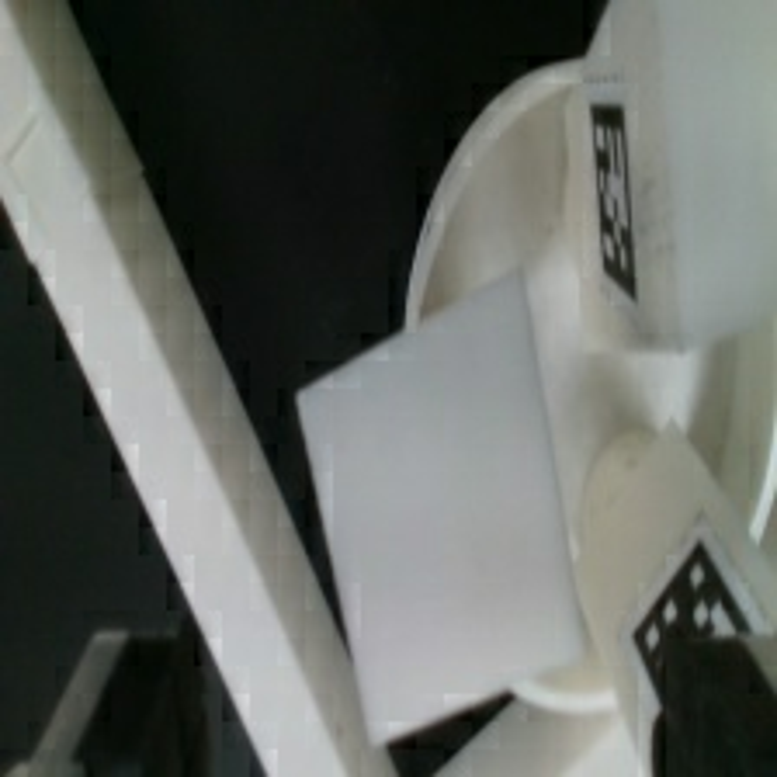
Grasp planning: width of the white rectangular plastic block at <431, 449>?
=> About 35 mm.
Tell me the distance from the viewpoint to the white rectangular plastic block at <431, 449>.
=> About 82 mm.
